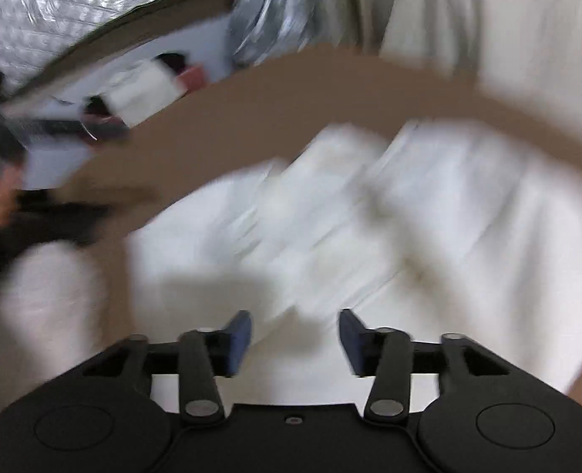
Need depth of the point at <458, 314> from the camera. I need it in centimeters. Answer: It's about 29.0 centimeters away.
Note to self: check how much farther the point at <447, 165> is from the camera than the point at <458, 326>. I need it in centimeters. Answer: It's 12.6 centimeters farther away.
How far is the point at <380, 95> from me, looking through this camera, in centimeters? Answer: Depth: 62.5 centimeters.
Estimate the extra distance from the camera to the point at <169, 59> compared with the point at <509, 231>. I need it in centimeters. Answer: 51.9 centimeters more distance.
Estimate depth: the point at <485, 29>. I need it in centimeters. Answer: Depth: 63.1 centimeters.
Tell me how far it is between the point at <485, 29> and the point at <169, 59>. I need it in centimeters. Answer: approx 96.6 centimeters
